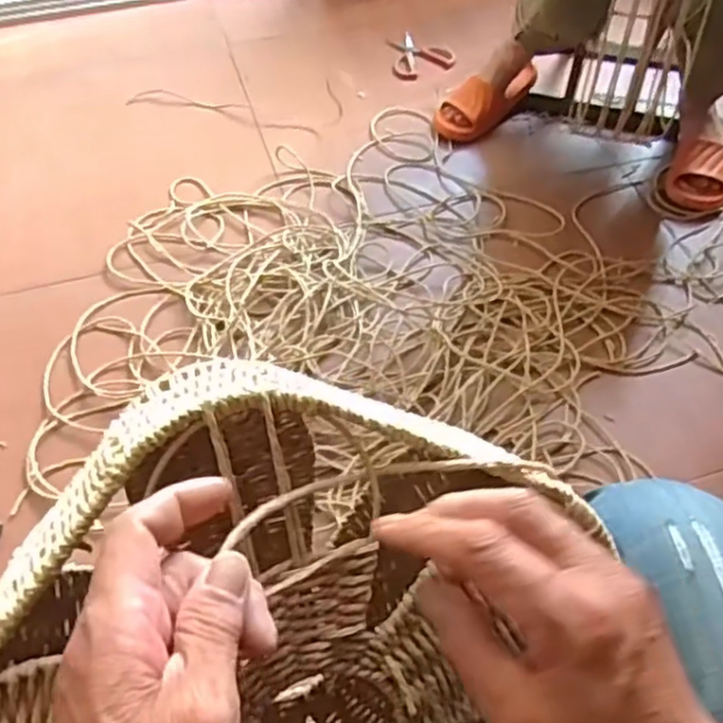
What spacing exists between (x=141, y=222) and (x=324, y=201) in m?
0.30

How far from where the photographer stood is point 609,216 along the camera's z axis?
48.35 inches

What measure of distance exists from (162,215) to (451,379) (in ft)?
1.82

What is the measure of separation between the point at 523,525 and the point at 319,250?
2.930ft

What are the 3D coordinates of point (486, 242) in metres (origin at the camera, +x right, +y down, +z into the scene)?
(0.200, -0.190, 1.185)

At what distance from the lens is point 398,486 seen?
48.9 centimetres

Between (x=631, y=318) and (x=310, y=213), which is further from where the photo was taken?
(x=310, y=213)

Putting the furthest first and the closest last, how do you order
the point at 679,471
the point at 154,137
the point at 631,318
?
1. the point at 154,137
2. the point at 631,318
3. the point at 679,471

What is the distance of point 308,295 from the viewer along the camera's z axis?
1.08 metres

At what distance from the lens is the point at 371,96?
54.88 inches

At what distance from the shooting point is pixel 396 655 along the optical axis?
1.232ft

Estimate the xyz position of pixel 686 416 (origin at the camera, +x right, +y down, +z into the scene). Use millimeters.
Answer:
(440, 75, 1004)

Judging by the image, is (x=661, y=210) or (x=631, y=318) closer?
(x=631, y=318)

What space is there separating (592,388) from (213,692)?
85.0 cm

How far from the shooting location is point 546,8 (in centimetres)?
101.5

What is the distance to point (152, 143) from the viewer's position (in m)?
1.32

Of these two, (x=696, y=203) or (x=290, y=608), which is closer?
(x=290, y=608)

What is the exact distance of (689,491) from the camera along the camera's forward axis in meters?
0.44

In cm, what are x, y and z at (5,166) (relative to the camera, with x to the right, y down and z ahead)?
(-61.7, -33.8, 128.5)

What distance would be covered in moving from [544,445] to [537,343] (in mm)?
166

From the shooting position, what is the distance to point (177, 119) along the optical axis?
4.445 ft

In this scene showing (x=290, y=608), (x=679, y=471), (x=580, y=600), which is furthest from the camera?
(x=679, y=471)

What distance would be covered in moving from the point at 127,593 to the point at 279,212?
3.267ft
